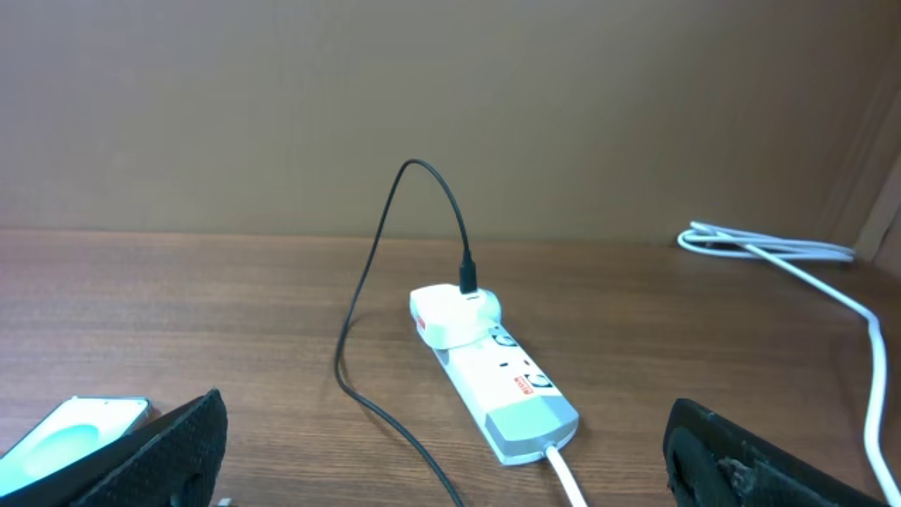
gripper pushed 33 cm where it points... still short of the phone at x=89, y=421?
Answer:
no
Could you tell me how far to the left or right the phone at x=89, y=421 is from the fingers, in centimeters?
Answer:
left by 25.1 cm
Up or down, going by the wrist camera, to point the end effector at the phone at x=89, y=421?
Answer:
down
